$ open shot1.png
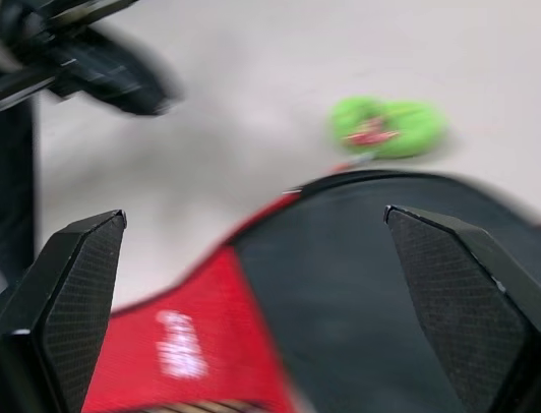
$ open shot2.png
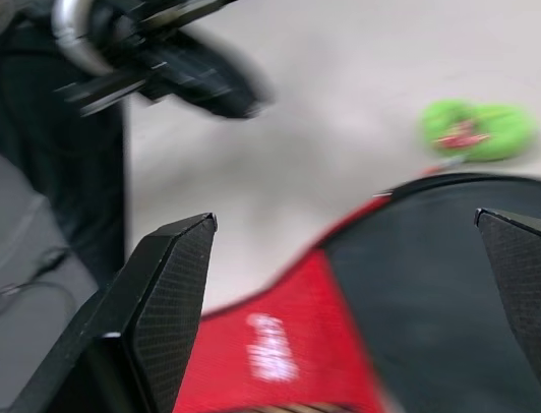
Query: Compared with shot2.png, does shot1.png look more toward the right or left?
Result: Right
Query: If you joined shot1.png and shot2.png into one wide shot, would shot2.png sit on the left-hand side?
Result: Yes
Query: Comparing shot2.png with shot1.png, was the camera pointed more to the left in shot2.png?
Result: Yes
